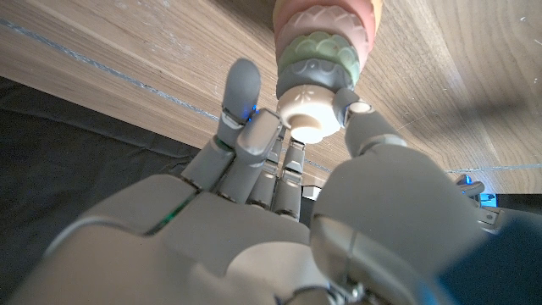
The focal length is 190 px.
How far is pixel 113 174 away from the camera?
0.491 meters

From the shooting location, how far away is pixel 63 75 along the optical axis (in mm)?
353

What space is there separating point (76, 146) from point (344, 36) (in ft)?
2.047

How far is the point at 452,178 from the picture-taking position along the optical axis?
46.8 centimetres

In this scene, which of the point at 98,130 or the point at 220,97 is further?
the point at 98,130

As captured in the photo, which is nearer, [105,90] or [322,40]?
[322,40]

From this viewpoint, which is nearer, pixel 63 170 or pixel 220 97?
pixel 220 97

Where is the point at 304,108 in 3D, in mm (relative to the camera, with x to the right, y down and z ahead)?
(19, -30, 122)

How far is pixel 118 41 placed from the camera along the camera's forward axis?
249 mm

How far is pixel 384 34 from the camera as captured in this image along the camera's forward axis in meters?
0.179

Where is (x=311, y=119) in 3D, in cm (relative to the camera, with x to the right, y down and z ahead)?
(2.5, -2.5, 12.5)

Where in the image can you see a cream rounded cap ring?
(309,112)

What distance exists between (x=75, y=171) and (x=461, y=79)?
732 mm

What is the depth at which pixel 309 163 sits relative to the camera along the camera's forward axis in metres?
0.558

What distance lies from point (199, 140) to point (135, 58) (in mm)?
288

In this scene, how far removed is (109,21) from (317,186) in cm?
75.2

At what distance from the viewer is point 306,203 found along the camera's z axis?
88.0cm

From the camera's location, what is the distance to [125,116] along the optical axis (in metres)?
0.479
